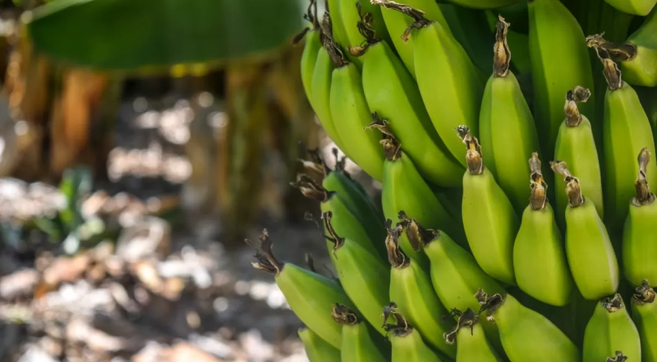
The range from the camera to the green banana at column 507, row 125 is 65.9 cm.
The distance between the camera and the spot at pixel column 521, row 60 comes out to 75.6 cm.
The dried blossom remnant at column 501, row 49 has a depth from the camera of 64.6 cm.
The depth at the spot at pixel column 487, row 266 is 68.3 cm.
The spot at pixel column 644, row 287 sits 64.9 cm from the camera.
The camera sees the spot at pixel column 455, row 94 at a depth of 68.1 cm.
